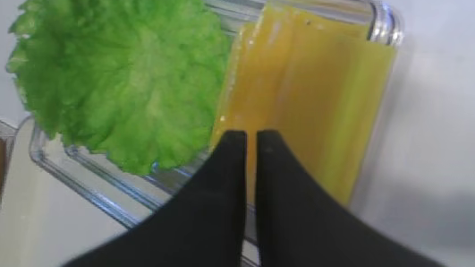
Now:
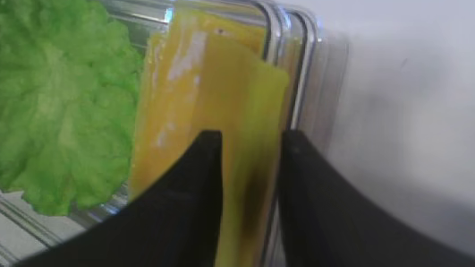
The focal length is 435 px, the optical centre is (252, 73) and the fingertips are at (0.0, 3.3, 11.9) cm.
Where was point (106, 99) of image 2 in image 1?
[193, 77]
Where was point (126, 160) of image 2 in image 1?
[206, 130]
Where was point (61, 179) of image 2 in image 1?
[145, 143]
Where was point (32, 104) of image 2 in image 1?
[124, 78]
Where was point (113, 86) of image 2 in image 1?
[199, 66]
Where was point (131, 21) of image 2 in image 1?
[219, 12]
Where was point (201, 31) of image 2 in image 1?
[291, 23]
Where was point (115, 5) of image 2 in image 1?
out of view
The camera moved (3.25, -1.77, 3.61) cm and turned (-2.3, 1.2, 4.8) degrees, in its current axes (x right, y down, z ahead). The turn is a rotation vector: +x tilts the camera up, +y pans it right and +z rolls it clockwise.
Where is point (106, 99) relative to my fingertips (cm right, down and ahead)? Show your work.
Match in image 1: (193, 77)
Lens distortion: small
Corrected for the turn = (193, 77) rotated by (2.3, -1.2, -4.8) degrees = (184, 65)
Shift in x = 184 - 106 = 78 px
Pixels from centre = 184 - 252 = -68 px
Depth = (focal length * move right - pixels from centre * move ahead) / shift = (435 * 3.25 - (-68) * 3.61) / 78 = (1413.75 - (-245.48)) / 78 = 1659.23 / 78 = 21.3 cm
Right of the camera = (x - centre x) * depth / focal length = (106 - 252) * 21.3 / 435 = -7.1 cm
Down from the camera = (y - centre y) * depth / focal length = (99 - 73) * 21.3 / 435 = 1.3 cm
From the fingertips = (right, down, depth) - fingertips = (-7.1, 1.3, 21.3) - (0.0, 3.3, 11.9) = (-7.1, -2.0, 9.4) cm
Between the fingers? no
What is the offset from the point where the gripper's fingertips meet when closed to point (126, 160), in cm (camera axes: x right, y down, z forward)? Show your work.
Match in image 1: (206, 130)
Lens distortion: small
Corrected for the turn = (206, 130) rotated by (2.3, -1.2, -4.8) degrees = (201, 116)
Shift in x = 201 - 126 = 75 px
Pixels from centre = 201 - 252 = -51 px
Depth = (focal length * move right - pixels from centre * move ahead) / shift = (435 * 3.25 - (-51) * 3.61) / 75 = (1413.75 - (-184.11)) / 75 = 1597.86 / 75 = 21.3 cm
Right of the camera = (x - centre x) * depth / focal length = (126 - 252) * 21.3 / 435 = -6.2 cm
Down from the camera = (y - centre y) * depth / focal length = (160 - 73) * 21.3 / 435 = 4.3 cm
From the fingertips = (right, down, depth) - fingertips = (-6.2, 4.3, 21.3) - (0.0, 3.3, 11.9) = (-6.2, 1.0, 9.4) cm
Between the fingers? no
